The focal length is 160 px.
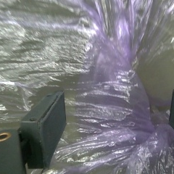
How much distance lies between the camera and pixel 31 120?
0.068 metres

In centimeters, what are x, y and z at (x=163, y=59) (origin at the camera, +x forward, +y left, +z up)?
(13.8, -7.0, 2.6)

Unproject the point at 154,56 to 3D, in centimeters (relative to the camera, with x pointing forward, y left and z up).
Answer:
(14.3, -6.4, 2.9)

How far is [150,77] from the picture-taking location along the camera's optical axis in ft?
0.513

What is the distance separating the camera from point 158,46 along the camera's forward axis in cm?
13.9

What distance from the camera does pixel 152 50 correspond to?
5.66 inches

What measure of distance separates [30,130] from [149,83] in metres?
0.132

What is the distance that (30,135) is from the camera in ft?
0.222

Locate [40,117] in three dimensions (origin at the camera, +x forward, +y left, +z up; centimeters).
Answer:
(7.0, 2.0, -1.3)

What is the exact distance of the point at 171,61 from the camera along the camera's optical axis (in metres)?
0.133

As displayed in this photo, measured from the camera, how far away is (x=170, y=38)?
13.0 cm

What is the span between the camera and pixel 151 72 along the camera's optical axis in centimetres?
15.3

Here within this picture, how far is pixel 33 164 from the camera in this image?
7.1 cm
